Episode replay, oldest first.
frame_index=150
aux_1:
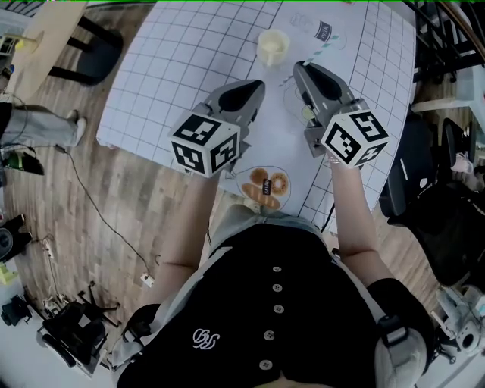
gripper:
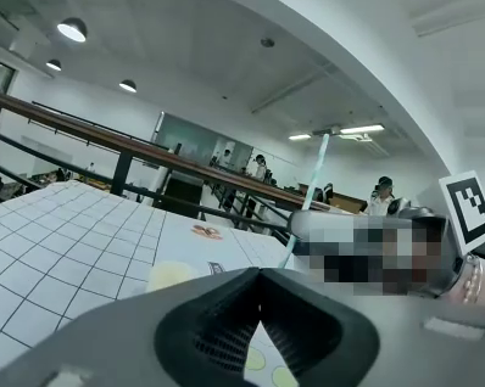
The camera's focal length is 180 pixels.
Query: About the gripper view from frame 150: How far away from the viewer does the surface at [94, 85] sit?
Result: The camera is 4.24 metres from the surface at [94, 85].
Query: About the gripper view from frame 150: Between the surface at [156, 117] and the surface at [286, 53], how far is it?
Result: Estimated: 4.13 metres.
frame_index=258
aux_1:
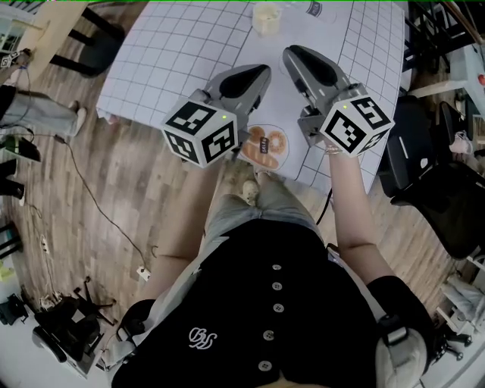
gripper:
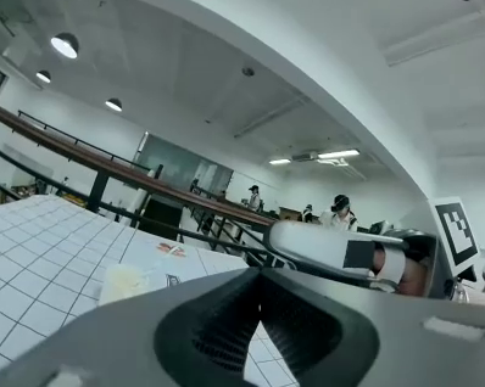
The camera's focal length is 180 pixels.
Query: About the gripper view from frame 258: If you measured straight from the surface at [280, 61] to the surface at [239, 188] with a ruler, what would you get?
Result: 4.47 metres or so.
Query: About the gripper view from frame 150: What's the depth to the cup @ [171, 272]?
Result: 0.27 metres or so.
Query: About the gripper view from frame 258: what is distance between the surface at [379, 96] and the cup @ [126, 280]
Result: It's about 2.62 metres.
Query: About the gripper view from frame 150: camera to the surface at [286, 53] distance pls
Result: The surface at [286, 53] sits about 2.85 metres away.
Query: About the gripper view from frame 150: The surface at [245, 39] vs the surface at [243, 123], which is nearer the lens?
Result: the surface at [245, 39]
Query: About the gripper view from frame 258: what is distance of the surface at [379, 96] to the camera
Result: Approximately 1.66 metres.
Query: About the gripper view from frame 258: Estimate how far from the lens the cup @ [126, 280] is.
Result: It's roughly 0.29 metres from the lens.
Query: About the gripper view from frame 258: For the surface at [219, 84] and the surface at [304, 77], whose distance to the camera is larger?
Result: That would be the surface at [219, 84].
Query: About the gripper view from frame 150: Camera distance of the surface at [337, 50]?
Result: It's 1.01 metres away.
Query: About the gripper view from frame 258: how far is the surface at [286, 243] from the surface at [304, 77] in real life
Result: Approximately 1.51 metres.
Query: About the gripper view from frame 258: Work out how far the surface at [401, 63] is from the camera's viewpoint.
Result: The camera is 1.58 metres from the surface at [401, 63].
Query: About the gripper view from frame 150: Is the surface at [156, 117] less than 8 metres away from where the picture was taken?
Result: yes
